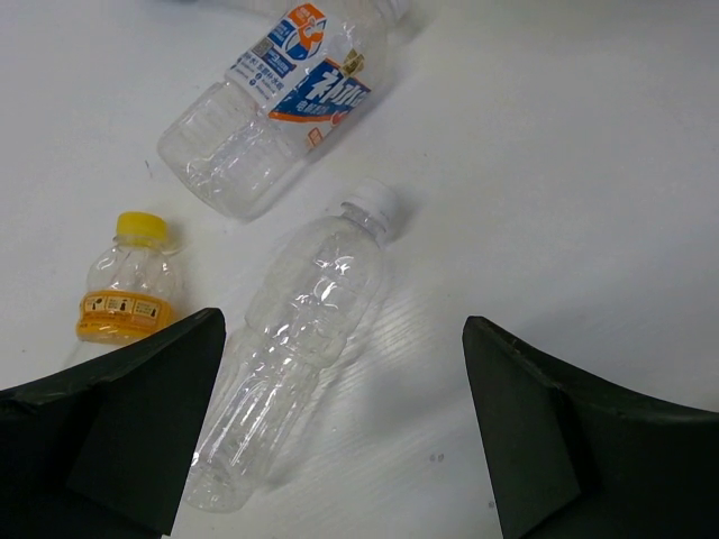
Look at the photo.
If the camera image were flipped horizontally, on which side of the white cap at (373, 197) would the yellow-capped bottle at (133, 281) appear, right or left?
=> right
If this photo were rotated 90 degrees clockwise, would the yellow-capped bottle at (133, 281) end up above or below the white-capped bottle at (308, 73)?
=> above
